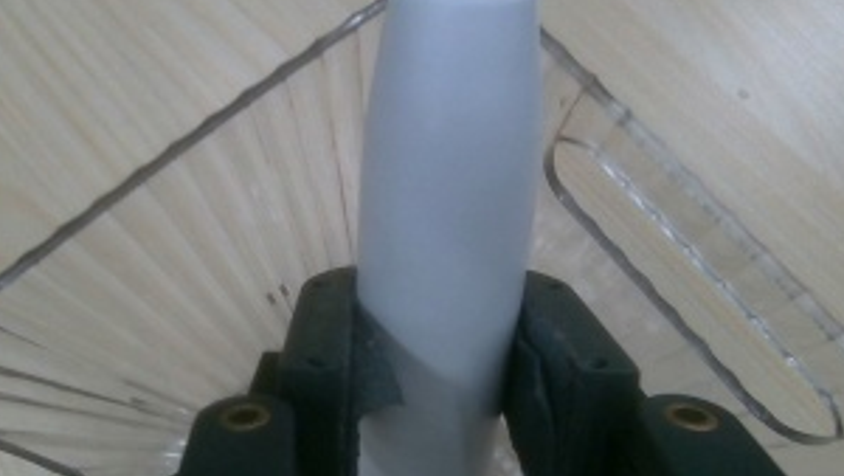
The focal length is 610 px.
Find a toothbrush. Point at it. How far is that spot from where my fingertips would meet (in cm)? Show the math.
Where the fingertips would meet: at (421, 311), depth ≈ 11.2 cm
Toothbrush: at (451, 156), depth ≈ 7.5 cm
Ahead = object depth − fingertip depth = 7.5 − 11.2 = -3.7 cm
Right of the fingertips ≈ 0.1 cm
Down from the fingertips ≈ -2.1 cm
Total distance = √(ahead² + right² + down²) = √((-3.7)² + 0.1² + (-2.1)²) = 4.3 cm
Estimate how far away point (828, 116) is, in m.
0.213
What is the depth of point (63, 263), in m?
0.194
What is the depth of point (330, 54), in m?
0.219
